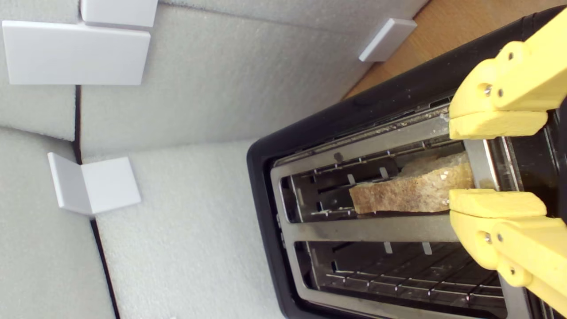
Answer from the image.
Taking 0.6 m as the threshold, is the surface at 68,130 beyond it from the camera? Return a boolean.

False

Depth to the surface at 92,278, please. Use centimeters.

32.6 cm

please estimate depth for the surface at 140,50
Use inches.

11.2 in

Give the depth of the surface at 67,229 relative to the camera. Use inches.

13.0 in

